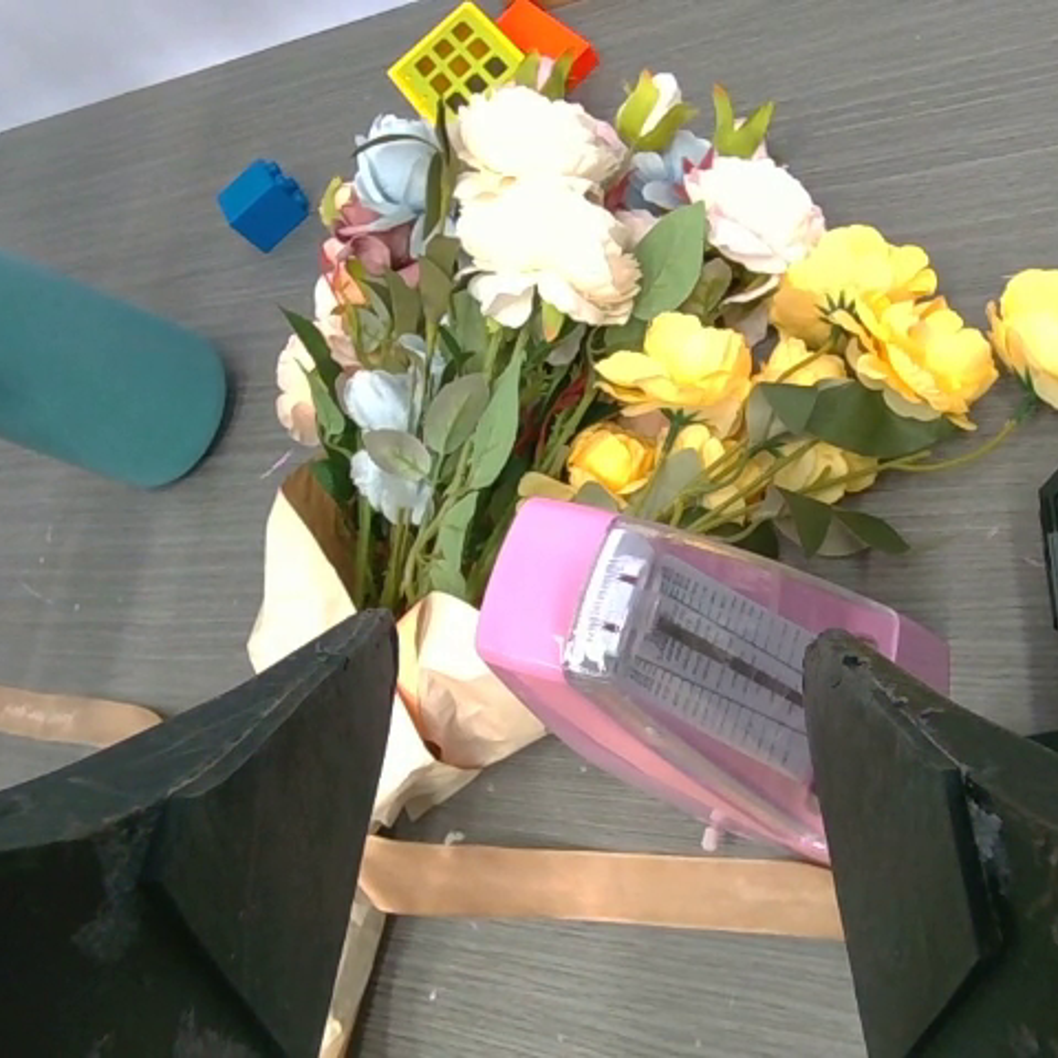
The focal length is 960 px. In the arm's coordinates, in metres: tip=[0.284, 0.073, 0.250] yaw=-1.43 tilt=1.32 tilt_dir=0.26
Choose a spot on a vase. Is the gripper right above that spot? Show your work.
Vase: at (80, 375)
Where the gripper would land: (787, 759)
Error right in the picture ~ -0.362 m
Error up in the picture ~ 0.221 m
Picture right, in the arm's axes = (cos(yaw), sin(yaw)) = (cos(-1.43), sin(-1.43)) = (0.140, -0.990)
Picture up, in the arm's axes = (-sin(yaw), cos(yaw)) = (0.990, 0.140)
Move = error right * picture right + error up * picture up = -0.362 * (0.140, -0.990) + 0.221 * (0.990, 0.140) = (0.168, 0.389) m
Target = tip + move = (0.284, 0.073) + (0.168, 0.389) = (0.452, 0.462) m
Distance to move = sqrt(0.168**2 + 0.389**2) = 0.424 m
Lined up (within 0.02 m)? 0.424 >= 0.02, so no
